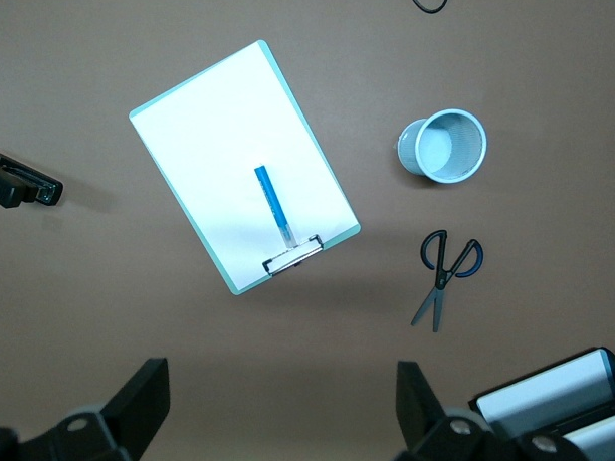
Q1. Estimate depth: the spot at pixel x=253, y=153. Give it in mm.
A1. Looks like 567 mm.

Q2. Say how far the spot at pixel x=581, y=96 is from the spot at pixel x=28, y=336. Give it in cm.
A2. Roughly 91.7 cm.

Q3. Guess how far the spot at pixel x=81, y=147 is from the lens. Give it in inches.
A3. Close to 22.2 in.

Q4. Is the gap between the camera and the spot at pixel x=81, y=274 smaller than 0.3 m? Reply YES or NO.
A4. NO

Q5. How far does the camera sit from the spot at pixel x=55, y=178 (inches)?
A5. I'd estimate 22.4 in.

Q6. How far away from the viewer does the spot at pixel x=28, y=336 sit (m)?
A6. Roughly 0.609 m.

